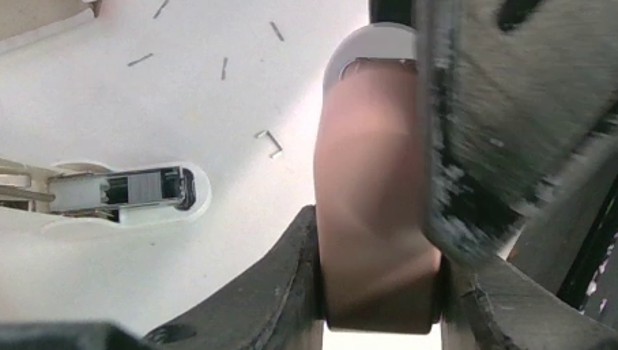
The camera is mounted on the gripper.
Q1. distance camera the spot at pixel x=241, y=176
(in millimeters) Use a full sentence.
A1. From where the picture was taken, the spot at pixel x=241, y=176 is about 278 mm away.

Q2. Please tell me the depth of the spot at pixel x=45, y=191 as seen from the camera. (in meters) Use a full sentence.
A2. Along the camera's viewing axis, the spot at pixel x=45, y=191 is 0.248 m out.

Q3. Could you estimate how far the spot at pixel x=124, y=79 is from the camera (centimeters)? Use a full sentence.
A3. Along the camera's viewing axis, the spot at pixel x=124, y=79 is 29.1 cm out.

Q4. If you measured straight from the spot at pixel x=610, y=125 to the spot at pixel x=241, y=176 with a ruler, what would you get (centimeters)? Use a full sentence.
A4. A straight line from the spot at pixel x=610, y=125 to the spot at pixel x=241, y=176 would be 21.4 cm long.

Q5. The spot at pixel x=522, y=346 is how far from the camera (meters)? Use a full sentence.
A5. Looking through the camera, the spot at pixel x=522, y=346 is about 0.062 m away.

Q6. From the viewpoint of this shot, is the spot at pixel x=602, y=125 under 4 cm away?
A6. No.

